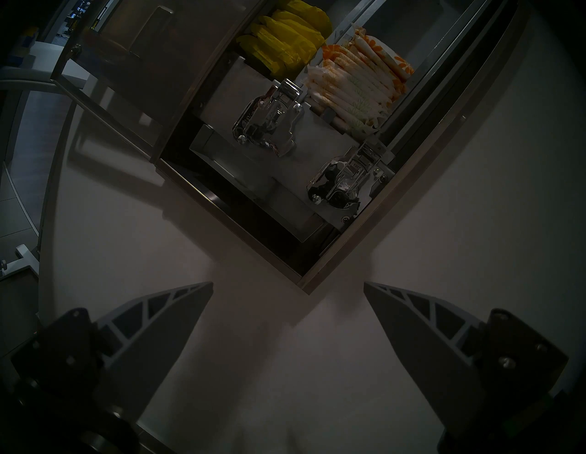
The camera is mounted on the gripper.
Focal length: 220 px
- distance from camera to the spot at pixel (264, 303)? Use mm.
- 385 millimetres
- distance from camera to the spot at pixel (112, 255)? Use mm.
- 426 millimetres
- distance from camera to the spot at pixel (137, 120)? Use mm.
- 357 millimetres
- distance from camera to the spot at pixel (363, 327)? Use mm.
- 363 millimetres
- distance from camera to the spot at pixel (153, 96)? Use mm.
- 295 millimetres
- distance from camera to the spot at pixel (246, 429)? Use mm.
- 471 millimetres
